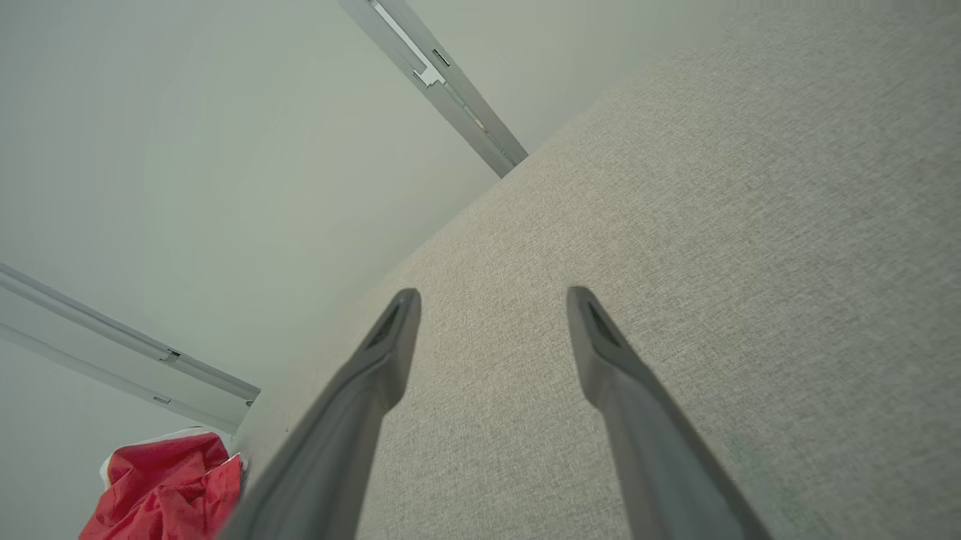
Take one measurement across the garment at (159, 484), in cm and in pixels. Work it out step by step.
Real span ≈ 13.5 cm
Opposite edges: (106, 484), (240, 484)
Span in pixels = 240 − 106 = 134 px
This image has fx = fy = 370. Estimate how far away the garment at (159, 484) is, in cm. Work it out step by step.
Distance = focal length × real span / span in pixels = 370 × 13.5 / 134 = 37.3 cm
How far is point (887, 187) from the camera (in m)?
0.152
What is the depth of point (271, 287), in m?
0.886
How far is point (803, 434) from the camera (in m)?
0.130
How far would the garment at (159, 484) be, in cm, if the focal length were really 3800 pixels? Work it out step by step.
Distance = focal length × real span / span in pixels = 3800 × 13.5 / 134 = 382.8 cm
